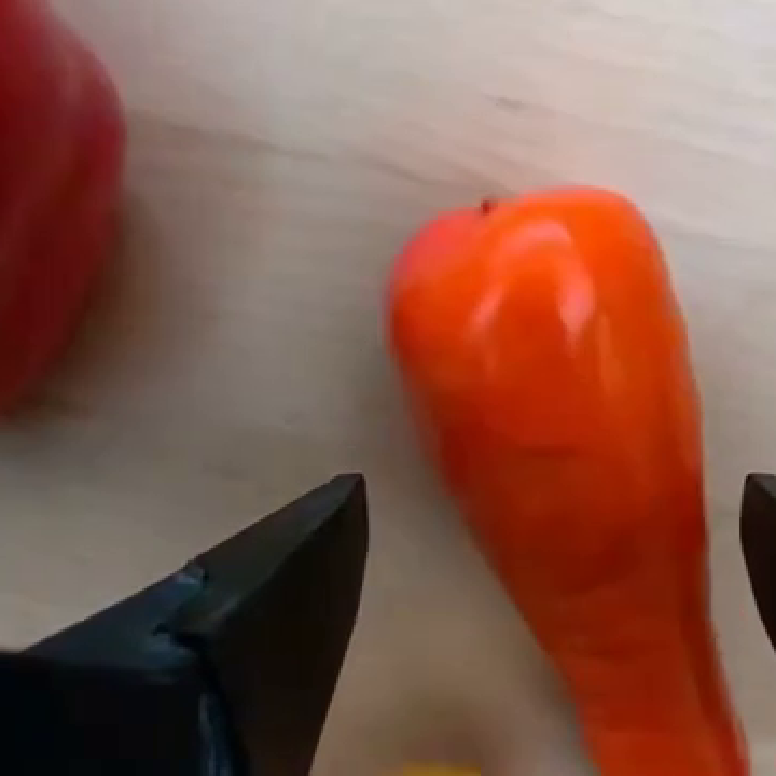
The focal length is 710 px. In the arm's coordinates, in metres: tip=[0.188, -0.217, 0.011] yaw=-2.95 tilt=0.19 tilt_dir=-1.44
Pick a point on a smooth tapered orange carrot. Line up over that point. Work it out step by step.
Smooth tapered orange carrot: at (550, 440)
Where the gripper would land: (563, 509)
Offset right in the image ≈ -0.003 m
Offset up in the image ≈ 0.012 m
Image right, in the arm's axes = (cos(yaw), sin(yaw)) = (cos(-2.95), sin(-2.95)) = (-0.982, -0.190)
Image up, in the arm's axes = (-sin(yaw), cos(yaw)) = (0.190, -0.982)
Move = offset right × image right + offset up × image up = -0.003 × (-0.982, -0.190) + 0.012 × (0.190, -0.982) = (0.005, -0.011) m
New position = tip + move = (0.188, -0.217) + (0.005, -0.011) = (0.193, -0.228) m
Distance to move = √(0.005² + (-0.011)²) = 0.012 m
Lined up before the move (within 0.02 m)? 0.012 < 0.02, so yes
